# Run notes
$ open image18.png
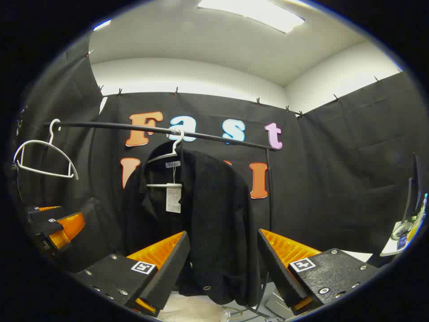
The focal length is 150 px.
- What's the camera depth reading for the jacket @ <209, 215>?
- 0.33 m
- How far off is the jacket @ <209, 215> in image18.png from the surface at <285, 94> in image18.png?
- 3.10 m
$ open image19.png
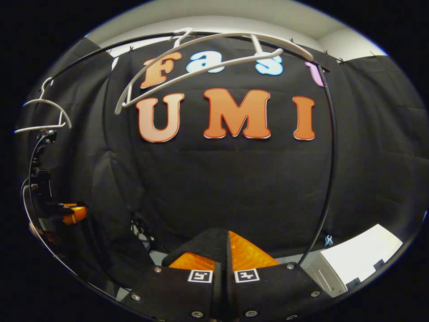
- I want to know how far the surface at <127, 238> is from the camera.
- 0.86 m
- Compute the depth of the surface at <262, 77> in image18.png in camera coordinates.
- 2.25 m
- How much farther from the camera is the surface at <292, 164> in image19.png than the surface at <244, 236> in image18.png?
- 0.46 m
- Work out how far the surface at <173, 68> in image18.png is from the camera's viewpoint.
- 1.73 m
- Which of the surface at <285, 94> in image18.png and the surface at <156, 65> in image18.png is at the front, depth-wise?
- the surface at <156, 65> in image18.png
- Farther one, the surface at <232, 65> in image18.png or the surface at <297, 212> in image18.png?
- the surface at <232, 65> in image18.png
